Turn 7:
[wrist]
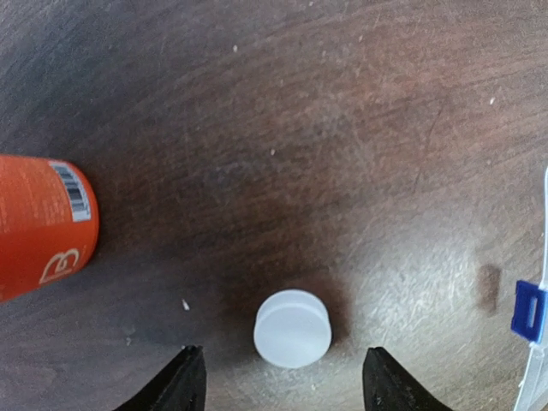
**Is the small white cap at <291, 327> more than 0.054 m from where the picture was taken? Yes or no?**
Yes

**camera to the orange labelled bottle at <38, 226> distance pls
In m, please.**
0.071 m

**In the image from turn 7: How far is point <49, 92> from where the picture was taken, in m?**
0.104 m

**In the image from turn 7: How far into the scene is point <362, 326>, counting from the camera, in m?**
0.110 m

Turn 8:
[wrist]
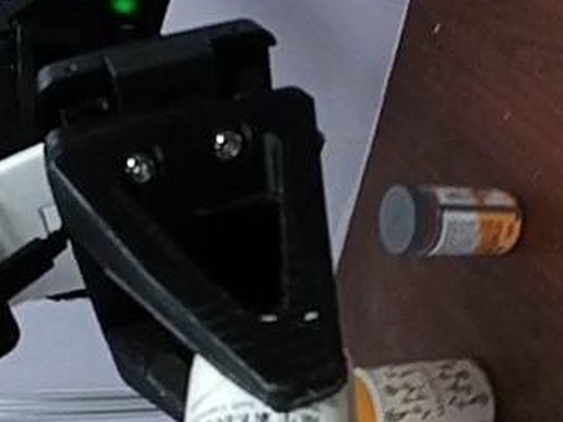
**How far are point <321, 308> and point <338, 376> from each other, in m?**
0.014 m

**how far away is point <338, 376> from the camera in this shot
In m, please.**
0.103 m

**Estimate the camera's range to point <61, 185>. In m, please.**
0.131 m

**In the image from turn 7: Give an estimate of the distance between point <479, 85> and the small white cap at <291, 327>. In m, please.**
0.129 m

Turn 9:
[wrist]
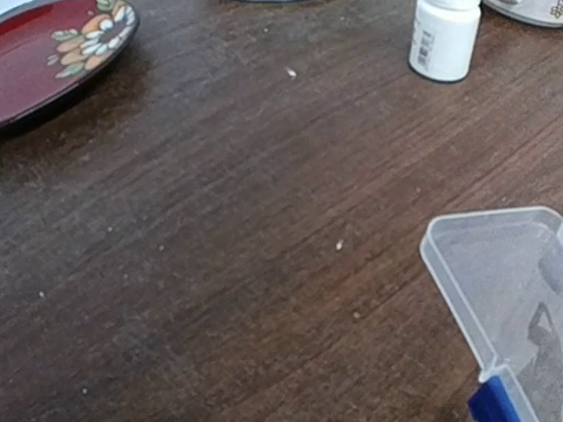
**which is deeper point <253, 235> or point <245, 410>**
Point <253, 235>

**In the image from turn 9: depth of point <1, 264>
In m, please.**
0.169 m

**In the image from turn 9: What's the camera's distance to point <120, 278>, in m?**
0.161 m

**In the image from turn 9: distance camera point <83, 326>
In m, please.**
0.149 m

